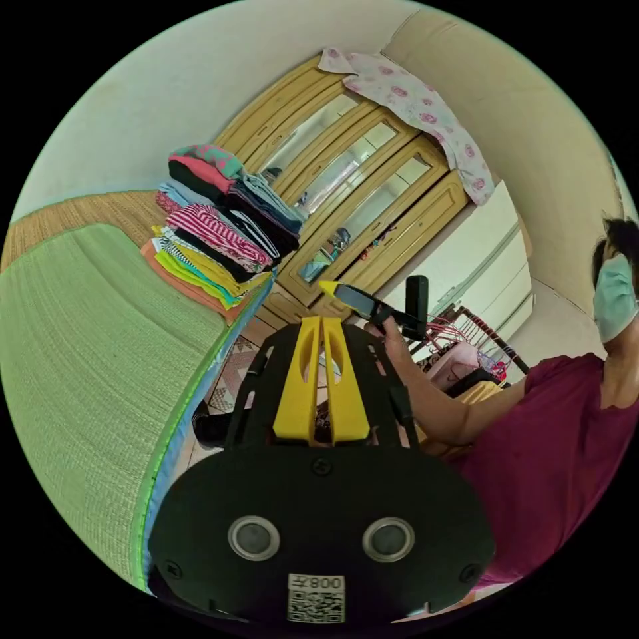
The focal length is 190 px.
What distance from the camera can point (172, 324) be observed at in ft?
1.996

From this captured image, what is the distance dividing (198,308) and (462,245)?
306.9 centimetres

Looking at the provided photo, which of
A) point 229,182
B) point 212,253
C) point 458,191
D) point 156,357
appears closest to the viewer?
point 156,357

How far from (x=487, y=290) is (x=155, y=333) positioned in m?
4.256

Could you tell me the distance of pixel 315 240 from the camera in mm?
2045

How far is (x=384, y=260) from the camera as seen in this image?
2152 mm

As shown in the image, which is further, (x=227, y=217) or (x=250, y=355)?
(x=250, y=355)

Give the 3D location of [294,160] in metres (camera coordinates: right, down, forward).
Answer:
(-0.280, -1.712, 1.494)

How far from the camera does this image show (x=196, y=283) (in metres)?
0.754

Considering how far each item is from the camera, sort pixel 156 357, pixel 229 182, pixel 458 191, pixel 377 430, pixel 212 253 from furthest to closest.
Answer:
pixel 458 191
pixel 229 182
pixel 212 253
pixel 156 357
pixel 377 430

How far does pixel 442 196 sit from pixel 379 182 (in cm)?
86.9

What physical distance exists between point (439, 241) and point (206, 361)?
9.038 ft

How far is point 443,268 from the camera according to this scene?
2.231m

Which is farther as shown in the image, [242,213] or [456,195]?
[456,195]

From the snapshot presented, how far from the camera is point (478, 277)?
2421 millimetres

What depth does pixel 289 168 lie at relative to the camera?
5.038 feet

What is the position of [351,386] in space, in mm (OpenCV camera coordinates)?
(13, 26, 78)

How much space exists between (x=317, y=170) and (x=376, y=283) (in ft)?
4.939

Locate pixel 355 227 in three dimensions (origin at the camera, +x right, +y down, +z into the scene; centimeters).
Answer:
(39.5, -115.7, 201.7)

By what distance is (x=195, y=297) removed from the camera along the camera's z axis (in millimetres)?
771

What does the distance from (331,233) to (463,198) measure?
1976 millimetres

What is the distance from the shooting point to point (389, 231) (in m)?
1.971

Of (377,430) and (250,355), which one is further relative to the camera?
(250,355)
